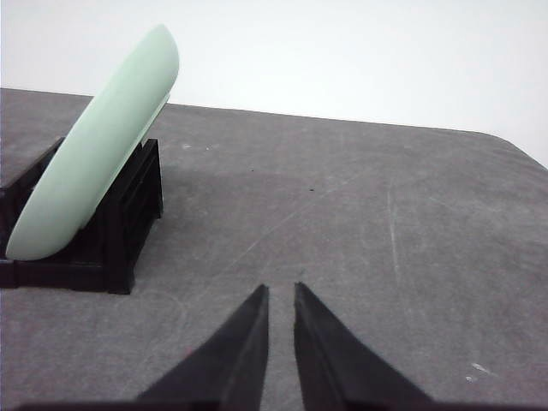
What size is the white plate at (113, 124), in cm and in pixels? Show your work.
Actual size ≈ 17.2 cm
Edge pixels: (24, 259), (171, 36)
Apparent size = sqrt((171 - 24)^2 + (259 - 36)^2) = 267 px
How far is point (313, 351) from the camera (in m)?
0.086
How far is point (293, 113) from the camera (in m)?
0.713
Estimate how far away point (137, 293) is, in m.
0.293
